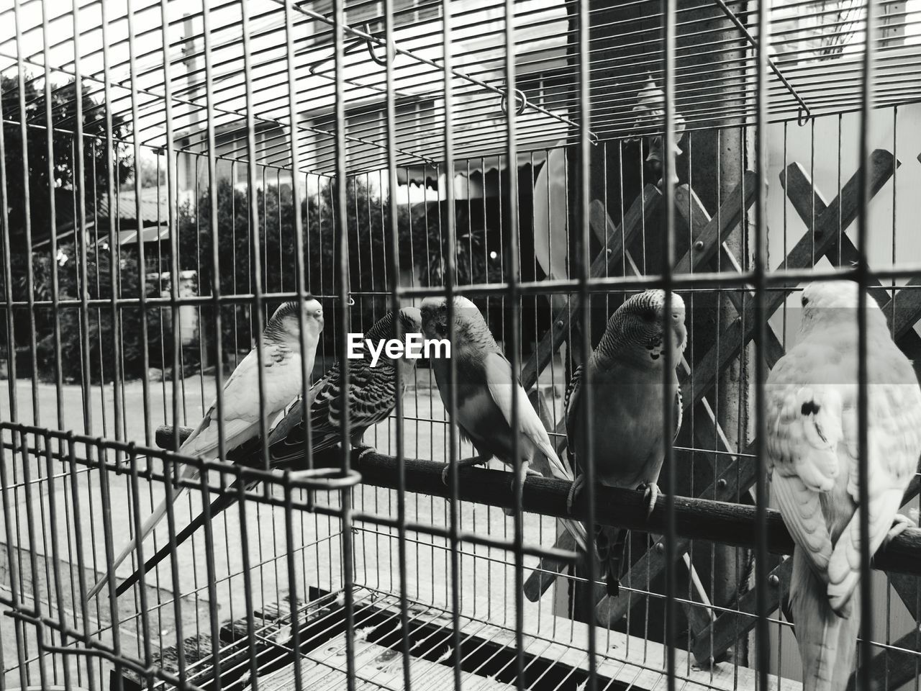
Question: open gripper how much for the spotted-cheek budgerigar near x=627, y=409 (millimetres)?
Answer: The spotted-cheek budgerigar near x=627, y=409: about 54 millimetres.

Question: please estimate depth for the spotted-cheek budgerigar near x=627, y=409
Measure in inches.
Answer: It's 16.0 inches away.

